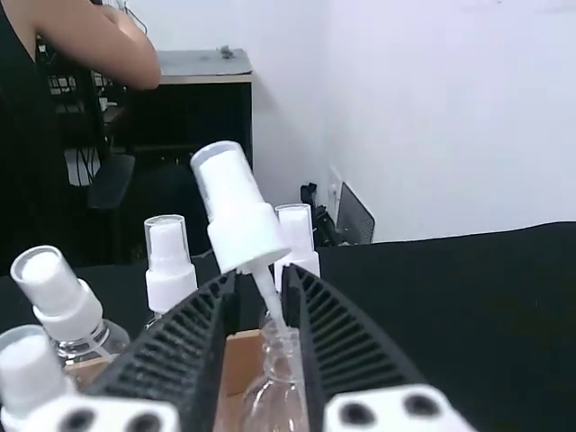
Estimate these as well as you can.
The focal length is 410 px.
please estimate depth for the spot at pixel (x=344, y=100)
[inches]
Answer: 48.0 in
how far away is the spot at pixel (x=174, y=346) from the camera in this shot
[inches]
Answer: 3.7 in
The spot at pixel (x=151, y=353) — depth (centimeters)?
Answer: 9.1 cm
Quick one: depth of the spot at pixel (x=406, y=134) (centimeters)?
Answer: 88.3 cm
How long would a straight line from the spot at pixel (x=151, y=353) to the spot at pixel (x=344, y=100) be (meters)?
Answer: 1.203 m
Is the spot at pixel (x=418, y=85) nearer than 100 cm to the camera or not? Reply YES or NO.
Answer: YES
